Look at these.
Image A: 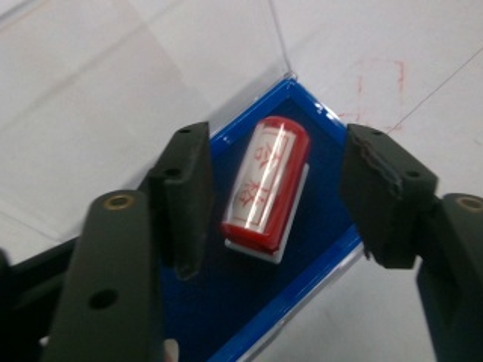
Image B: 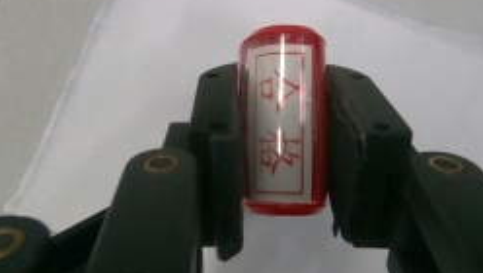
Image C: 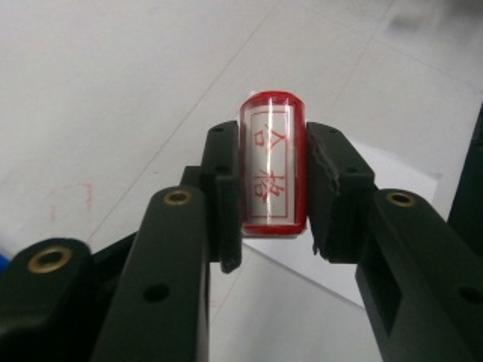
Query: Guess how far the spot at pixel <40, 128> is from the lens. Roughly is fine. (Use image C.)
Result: ~236 mm
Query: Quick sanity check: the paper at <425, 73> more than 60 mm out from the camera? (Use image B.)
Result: yep
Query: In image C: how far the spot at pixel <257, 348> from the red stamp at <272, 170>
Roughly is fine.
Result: ~130 mm
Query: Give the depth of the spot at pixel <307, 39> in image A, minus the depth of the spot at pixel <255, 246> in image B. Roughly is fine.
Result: 57 mm
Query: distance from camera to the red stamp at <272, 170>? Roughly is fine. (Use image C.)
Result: ~104 mm
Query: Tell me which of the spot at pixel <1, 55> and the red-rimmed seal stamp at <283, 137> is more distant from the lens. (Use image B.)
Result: the spot at pixel <1, 55>
